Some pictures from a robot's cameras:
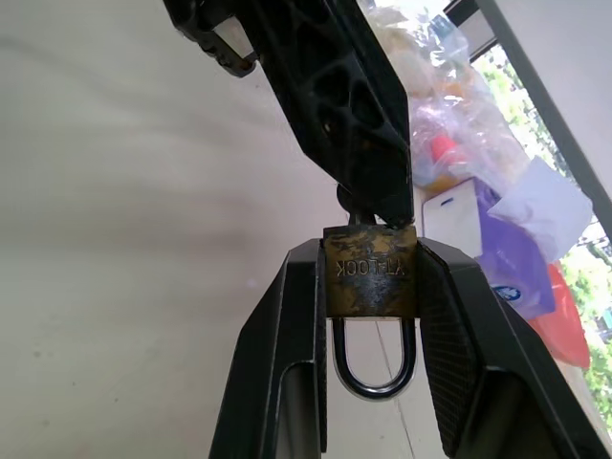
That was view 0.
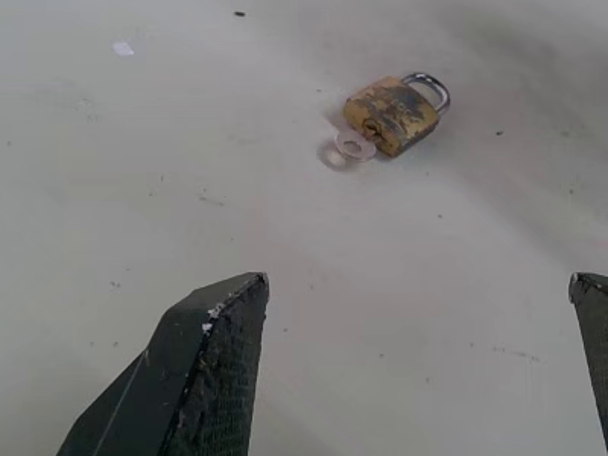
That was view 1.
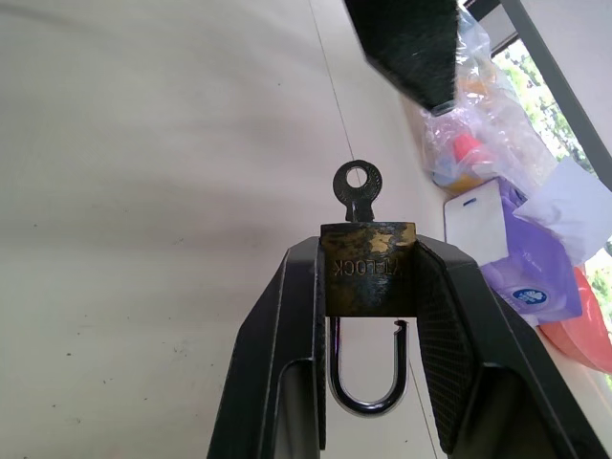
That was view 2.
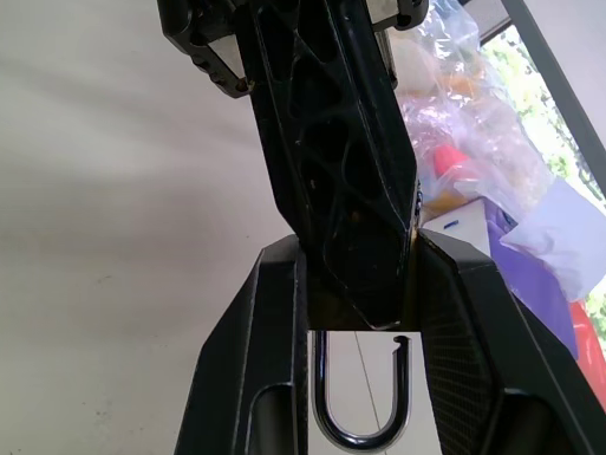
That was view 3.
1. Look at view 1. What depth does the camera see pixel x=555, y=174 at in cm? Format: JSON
{"value_cm": 20.7}
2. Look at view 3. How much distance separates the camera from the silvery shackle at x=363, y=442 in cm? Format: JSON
{"value_cm": 10.1}
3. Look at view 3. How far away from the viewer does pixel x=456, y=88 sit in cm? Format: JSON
{"value_cm": 43.9}
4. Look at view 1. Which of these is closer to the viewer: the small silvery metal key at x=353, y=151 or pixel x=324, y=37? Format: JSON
{"value": "small silvery metal key at x=353, y=151"}
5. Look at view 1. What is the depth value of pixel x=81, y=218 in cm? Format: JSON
{"value_cm": 14.8}
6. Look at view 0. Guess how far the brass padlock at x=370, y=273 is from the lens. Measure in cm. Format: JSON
{"value_cm": 9.1}
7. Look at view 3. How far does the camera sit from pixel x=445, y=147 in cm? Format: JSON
{"value_cm": 39.6}
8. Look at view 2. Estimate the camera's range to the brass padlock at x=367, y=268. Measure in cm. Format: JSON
{"value_cm": 9.2}
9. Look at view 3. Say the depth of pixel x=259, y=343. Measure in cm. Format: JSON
{"value_cm": 6.5}
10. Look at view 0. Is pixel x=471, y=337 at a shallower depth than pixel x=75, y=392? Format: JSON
{"value": true}
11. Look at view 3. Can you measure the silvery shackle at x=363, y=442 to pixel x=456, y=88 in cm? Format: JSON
{"value_cm": 40.3}
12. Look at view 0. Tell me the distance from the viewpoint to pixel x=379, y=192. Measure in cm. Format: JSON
{"value_cm": 9.5}
